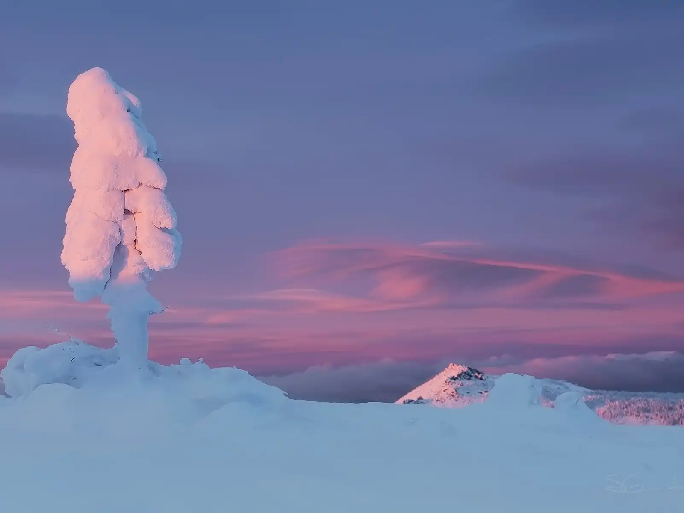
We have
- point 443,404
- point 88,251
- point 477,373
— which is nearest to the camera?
point 88,251

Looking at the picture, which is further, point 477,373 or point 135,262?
point 477,373

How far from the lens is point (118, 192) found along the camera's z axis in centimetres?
1776

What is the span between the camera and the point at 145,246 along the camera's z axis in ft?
58.8

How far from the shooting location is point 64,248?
59.7ft

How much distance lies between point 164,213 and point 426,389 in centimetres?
1326

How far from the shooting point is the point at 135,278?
59.3ft

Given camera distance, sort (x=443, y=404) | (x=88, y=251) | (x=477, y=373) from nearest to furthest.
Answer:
1. (x=88, y=251)
2. (x=443, y=404)
3. (x=477, y=373)

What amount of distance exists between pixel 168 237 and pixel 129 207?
3.89ft

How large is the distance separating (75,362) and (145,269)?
2.76 m

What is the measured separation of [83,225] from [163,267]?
2.09m

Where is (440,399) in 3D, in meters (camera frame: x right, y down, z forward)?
(3.29, 4.79, 24.52)

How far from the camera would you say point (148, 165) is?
1790 centimetres

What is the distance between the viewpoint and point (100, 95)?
17.8 meters

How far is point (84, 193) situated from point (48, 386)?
4776mm

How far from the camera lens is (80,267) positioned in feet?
58.0

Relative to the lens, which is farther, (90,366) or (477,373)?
(477,373)

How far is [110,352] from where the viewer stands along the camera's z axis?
62.1 ft

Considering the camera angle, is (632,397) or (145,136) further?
(632,397)

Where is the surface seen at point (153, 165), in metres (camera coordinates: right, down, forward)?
(-4.57, -2.21, 17.96)

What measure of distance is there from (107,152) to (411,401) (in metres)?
13.3

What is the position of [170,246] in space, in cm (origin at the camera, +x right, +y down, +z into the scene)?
(-417, -24, 1795)

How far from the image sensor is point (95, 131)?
58.4ft
